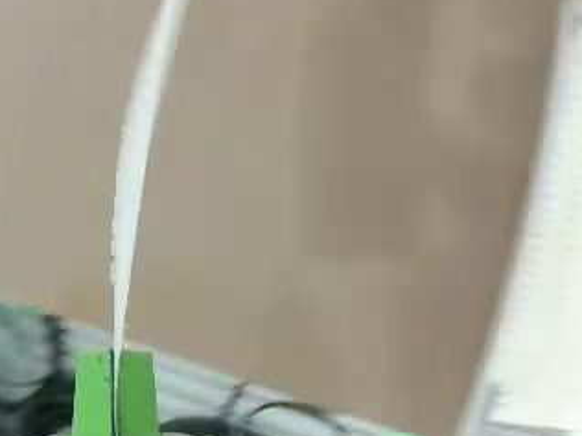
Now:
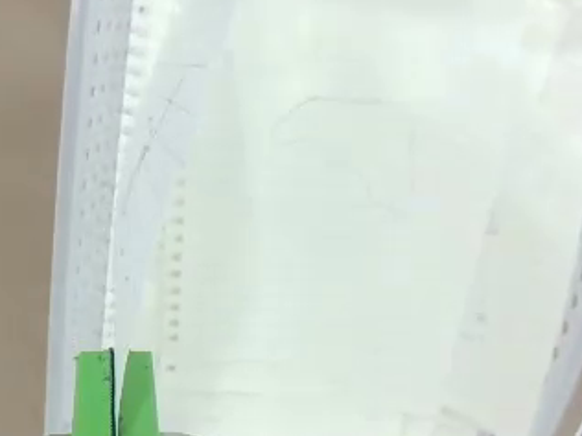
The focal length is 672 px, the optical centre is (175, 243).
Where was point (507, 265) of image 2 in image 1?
out of view
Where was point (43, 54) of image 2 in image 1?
[471, 131]
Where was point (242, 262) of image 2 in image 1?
out of view
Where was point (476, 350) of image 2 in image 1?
out of view
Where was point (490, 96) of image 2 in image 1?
out of view
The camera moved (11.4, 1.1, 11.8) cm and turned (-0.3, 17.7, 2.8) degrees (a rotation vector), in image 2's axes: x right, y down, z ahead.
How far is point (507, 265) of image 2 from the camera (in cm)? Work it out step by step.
Same point in image 1: out of view, so can't triangulate
Depth by eye ≈ 25.4 cm
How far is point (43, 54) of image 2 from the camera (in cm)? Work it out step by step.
Same point in image 1: (471, 131)
Lens distortion: too large to triangulate
Depth by eye ≈ 29.8 cm
